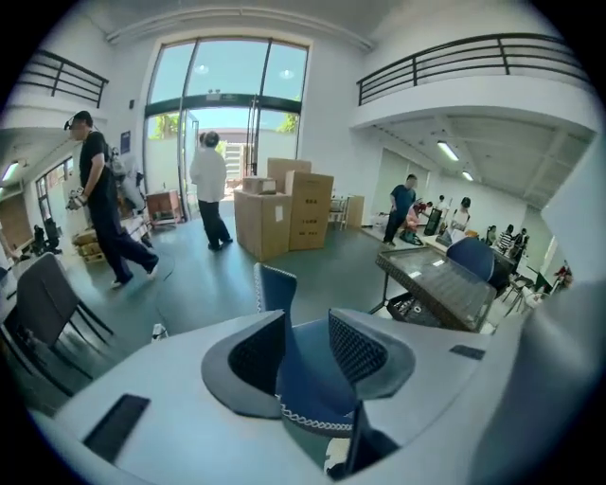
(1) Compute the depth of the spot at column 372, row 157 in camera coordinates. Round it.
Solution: 3.6 m
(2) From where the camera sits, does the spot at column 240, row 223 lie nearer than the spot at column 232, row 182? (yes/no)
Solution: Yes
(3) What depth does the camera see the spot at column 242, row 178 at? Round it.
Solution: 1.8 m
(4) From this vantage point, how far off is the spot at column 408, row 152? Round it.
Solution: 3.9 m
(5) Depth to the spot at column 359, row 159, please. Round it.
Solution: 3.5 m
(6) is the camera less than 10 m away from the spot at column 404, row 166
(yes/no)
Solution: Yes
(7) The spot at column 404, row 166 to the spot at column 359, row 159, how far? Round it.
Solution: 2.2 m
